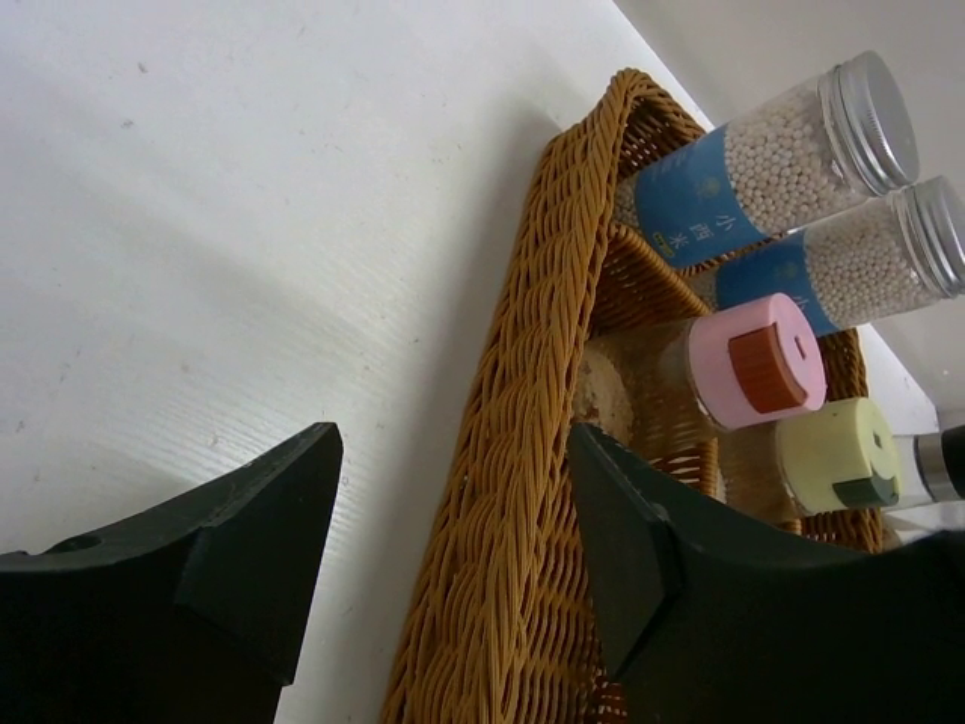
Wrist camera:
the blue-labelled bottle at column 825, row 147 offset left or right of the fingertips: right 149 mm
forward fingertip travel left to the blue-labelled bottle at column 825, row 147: 139 mm
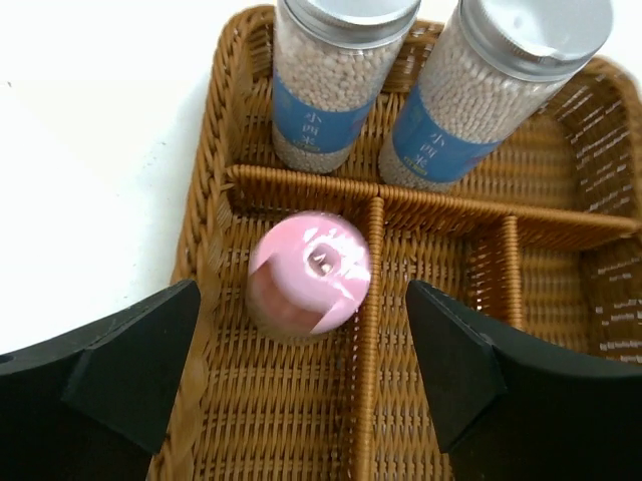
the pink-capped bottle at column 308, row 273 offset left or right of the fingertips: right 3 mm
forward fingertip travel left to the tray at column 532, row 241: 95 mm
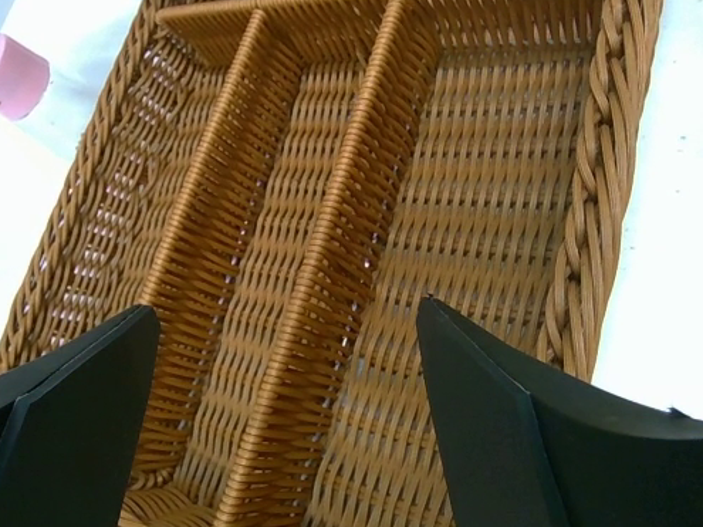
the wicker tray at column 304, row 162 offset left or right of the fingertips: right 6 mm
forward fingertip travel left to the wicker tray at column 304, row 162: 154 mm
